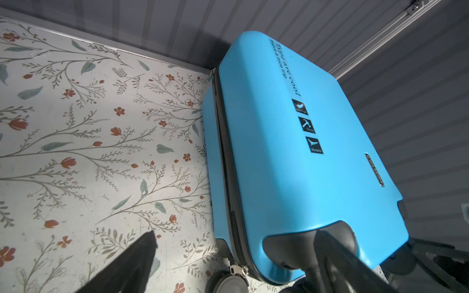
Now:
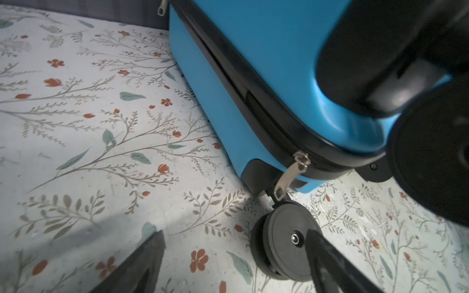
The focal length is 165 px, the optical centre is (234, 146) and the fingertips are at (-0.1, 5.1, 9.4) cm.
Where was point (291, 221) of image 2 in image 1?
[233, 288]
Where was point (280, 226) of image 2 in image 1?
[225, 289]
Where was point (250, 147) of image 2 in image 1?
[224, 232]
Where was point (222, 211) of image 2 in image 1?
[201, 259]
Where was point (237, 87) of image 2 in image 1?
[229, 200]
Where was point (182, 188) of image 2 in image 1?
[181, 236]
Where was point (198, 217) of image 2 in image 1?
[185, 260]
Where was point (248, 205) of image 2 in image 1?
[219, 257]
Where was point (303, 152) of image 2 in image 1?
[246, 268]
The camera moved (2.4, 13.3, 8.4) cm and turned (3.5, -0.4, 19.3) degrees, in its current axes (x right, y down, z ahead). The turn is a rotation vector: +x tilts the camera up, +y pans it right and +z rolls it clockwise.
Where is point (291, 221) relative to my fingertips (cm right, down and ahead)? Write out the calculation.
Same point in image 1: (233, 288)
Lens distortion: small, but non-square pixels can throw off triangulation
Depth ≈ 15.0 cm
Right of the camera ≈ 5.2 cm
Down from the camera ≈ 6.4 cm
From the fingertips = (right, down, depth) − fingertips = (5.2, 6.4, 15.0) − (-0.1, 5.1, 9.4) = (5.3, 1.3, 5.6) cm
Would the fingertips close on that exact spot? no
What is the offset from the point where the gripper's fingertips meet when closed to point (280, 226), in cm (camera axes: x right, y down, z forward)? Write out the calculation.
Same point in image 1: (225, 289)
Lens distortion: small, but non-square pixels can throw off triangulation
Depth ≈ 14.4 cm
Right of the camera ≈ 4.0 cm
Down from the camera ≈ 6.6 cm
From the fingertips = (right, down, depth) − fingertips = (4.0, 6.6, 14.4) − (-0.1, 5.1, 9.4) = (4.1, 1.5, 5.0) cm
Would the fingertips close on that exact spot? no
